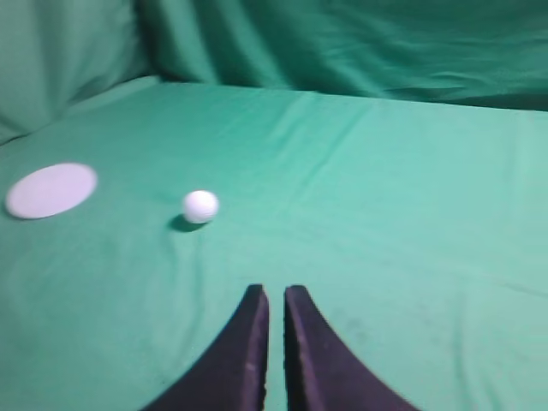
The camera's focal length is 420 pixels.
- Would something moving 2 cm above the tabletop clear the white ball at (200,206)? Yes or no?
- no
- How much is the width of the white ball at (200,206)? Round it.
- 4 cm
